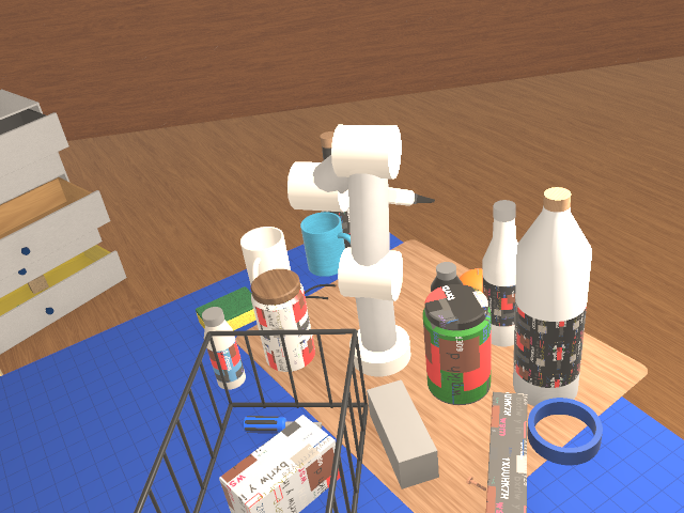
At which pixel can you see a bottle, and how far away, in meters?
(223, 350), 0.997 meters

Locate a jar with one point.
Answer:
(457, 344)

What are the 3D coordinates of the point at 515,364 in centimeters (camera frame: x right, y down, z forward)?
(23.7, 14.8, 93.9)

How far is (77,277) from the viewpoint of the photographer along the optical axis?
2.503 meters

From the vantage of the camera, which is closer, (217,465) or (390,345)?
(217,465)

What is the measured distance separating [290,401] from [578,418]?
40.0 cm

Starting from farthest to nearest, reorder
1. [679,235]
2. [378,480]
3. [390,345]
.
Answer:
[679,235], [390,345], [378,480]

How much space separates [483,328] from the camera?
888 millimetres

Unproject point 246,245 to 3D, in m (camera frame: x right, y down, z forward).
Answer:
(-0.170, -0.020, 1.221)

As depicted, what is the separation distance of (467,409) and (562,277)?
0.821 ft

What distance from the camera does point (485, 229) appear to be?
8.710ft

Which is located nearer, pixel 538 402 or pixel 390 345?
pixel 538 402

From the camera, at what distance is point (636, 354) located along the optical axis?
6.631ft

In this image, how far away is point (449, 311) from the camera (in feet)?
2.925

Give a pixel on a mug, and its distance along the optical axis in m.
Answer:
[323, 244], 1.209 m

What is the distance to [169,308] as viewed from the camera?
1.228m

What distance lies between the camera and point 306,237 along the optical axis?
1.216 m

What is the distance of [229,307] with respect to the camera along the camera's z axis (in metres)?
1.158

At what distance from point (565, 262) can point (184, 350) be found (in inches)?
24.84

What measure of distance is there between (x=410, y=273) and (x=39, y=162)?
5.815 ft
